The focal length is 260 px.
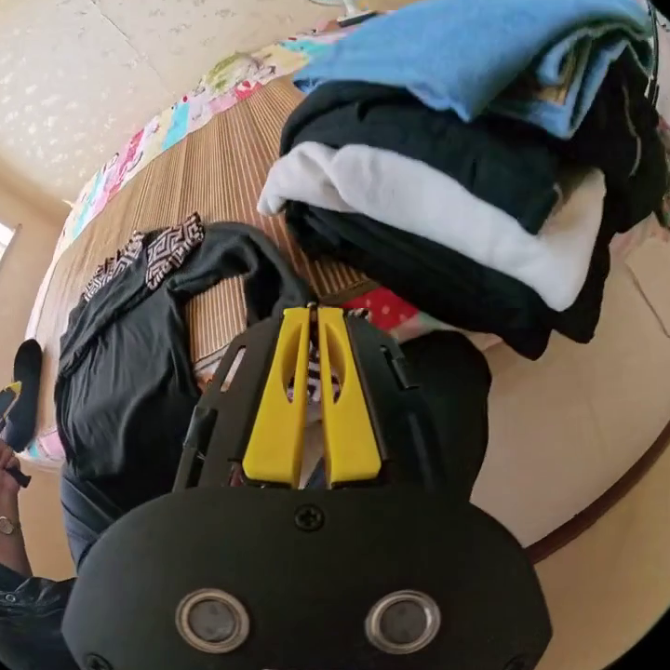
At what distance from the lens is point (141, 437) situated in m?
0.315

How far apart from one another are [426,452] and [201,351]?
31.4 cm

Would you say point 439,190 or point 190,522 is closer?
point 190,522

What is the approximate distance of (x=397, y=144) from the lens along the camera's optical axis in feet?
0.521

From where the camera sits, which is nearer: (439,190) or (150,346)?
(439,190)

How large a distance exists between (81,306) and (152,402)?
41.7 centimetres

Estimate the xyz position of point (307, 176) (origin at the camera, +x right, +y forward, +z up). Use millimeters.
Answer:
(-23, 213, 146)

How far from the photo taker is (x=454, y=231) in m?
0.181

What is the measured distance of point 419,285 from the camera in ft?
0.808

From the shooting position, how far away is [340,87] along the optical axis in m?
0.165

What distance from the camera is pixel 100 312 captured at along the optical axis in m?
0.397

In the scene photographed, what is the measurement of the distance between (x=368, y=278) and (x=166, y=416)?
324 mm

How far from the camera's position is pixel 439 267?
0.739 ft

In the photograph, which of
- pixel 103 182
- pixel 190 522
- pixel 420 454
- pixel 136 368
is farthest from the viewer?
pixel 103 182

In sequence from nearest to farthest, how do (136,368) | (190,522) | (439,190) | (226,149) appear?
(190,522), (439,190), (136,368), (226,149)

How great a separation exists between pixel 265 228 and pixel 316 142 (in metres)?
0.166

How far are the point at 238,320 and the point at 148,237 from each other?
363 millimetres

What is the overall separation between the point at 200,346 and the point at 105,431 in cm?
27.0

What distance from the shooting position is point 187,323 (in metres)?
0.337

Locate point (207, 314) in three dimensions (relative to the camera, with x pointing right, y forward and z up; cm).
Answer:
(-17.2, 32.6, 2.7)

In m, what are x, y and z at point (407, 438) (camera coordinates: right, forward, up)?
(0.020, 0.069, -0.029)

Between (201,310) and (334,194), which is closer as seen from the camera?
(334,194)

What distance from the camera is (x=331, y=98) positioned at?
0.570ft
